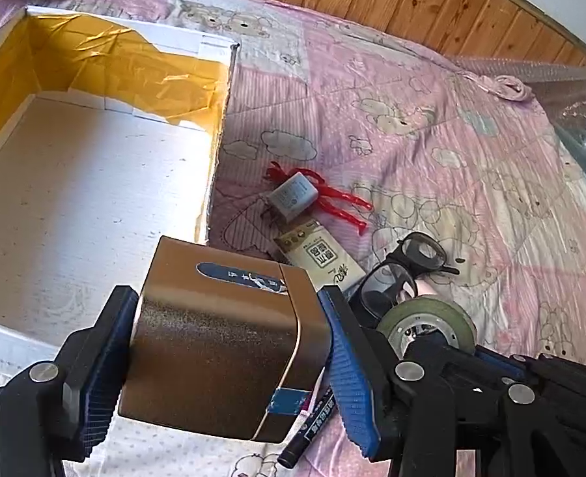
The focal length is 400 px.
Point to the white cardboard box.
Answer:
[220,140]

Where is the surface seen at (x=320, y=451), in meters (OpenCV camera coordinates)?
(0.026, 0.164, 0.278)

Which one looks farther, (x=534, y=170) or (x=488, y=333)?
(x=534, y=170)

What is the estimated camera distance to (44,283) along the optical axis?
10.87 inches

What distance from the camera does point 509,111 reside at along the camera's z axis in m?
0.784

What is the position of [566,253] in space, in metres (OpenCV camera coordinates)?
(0.458, 0.039, 0.555)

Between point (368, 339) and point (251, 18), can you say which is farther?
point (251, 18)

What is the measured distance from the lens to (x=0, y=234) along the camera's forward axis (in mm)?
280

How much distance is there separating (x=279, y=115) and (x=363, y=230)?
18.9 centimetres

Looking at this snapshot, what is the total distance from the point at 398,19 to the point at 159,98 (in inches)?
22.61

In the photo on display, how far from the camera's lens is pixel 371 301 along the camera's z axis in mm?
365

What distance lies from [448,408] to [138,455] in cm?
24.0

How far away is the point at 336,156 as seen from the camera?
18.98 inches

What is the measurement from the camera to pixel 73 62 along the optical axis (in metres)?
0.340

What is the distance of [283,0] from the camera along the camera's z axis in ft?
2.215

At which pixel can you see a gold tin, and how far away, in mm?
[226,348], 97 mm

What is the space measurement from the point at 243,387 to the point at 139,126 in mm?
371

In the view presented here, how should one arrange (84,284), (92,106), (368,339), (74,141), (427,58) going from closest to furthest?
(368,339) → (84,284) → (74,141) → (92,106) → (427,58)

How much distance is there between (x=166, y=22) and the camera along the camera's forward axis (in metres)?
0.544
